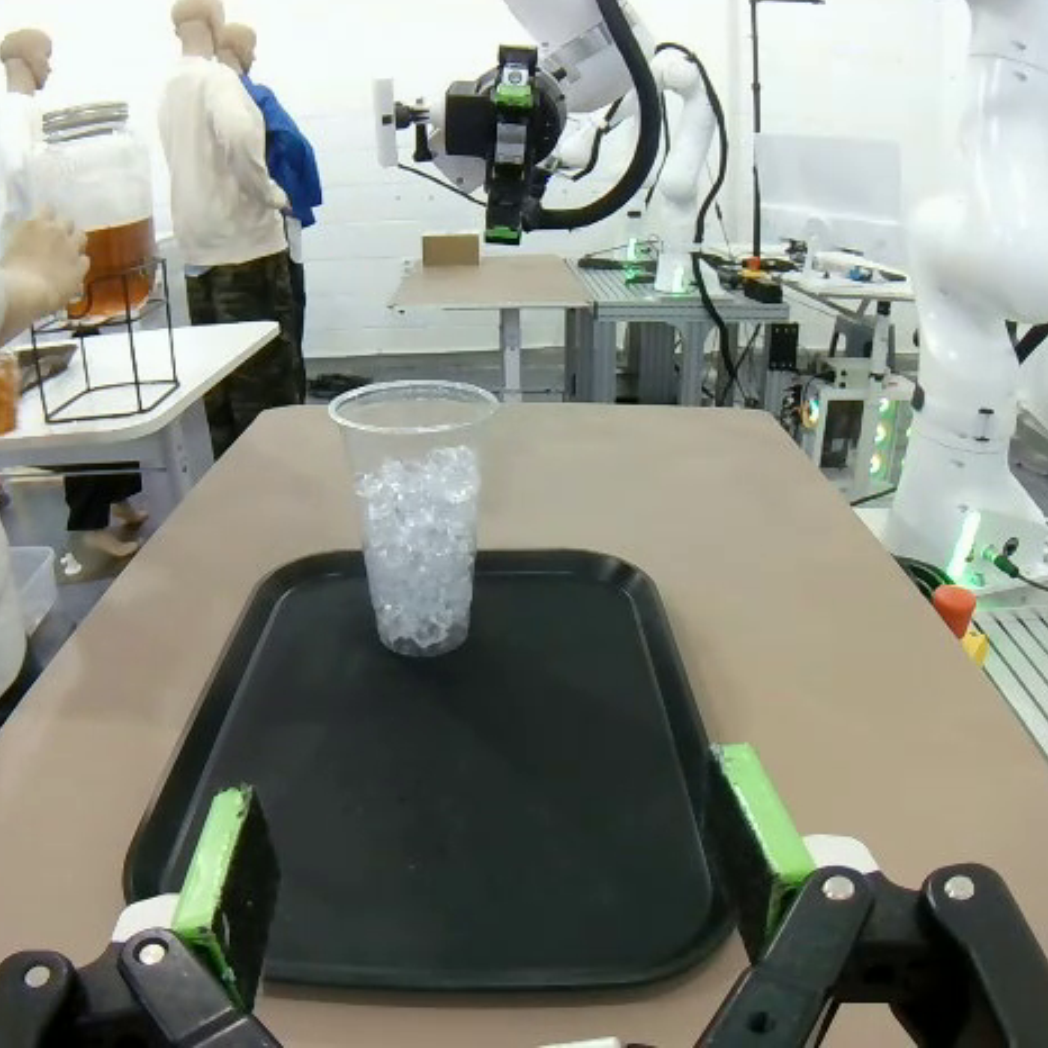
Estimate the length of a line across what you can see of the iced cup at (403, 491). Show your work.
Real size ≈ 15.4 cm
Endpoints: (384, 641), (417, 382)
Size in pixels = √((417 - 384)² + (641 - 382)²) = 261 px
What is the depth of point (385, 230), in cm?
392.7
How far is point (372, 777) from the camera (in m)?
0.389
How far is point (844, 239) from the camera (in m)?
2.176
